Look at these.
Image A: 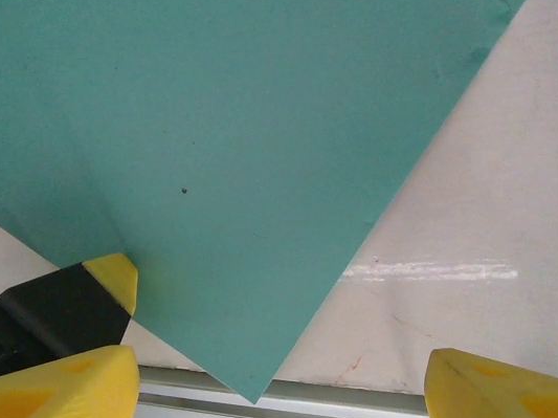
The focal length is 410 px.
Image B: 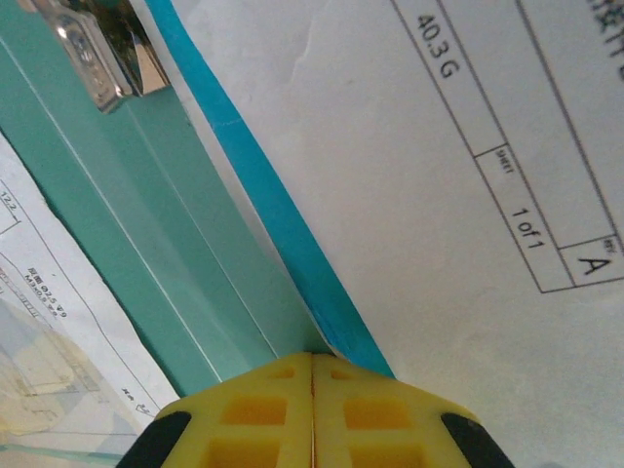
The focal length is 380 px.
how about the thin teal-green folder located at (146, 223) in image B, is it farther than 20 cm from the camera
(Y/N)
N

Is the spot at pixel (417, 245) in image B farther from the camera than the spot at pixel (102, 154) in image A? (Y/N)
N

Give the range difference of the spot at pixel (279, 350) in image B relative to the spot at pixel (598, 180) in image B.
4.0 cm

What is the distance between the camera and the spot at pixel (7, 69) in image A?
23.5 cm

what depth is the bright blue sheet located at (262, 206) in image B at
7.1 cm

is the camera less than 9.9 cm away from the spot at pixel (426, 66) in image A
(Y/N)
N

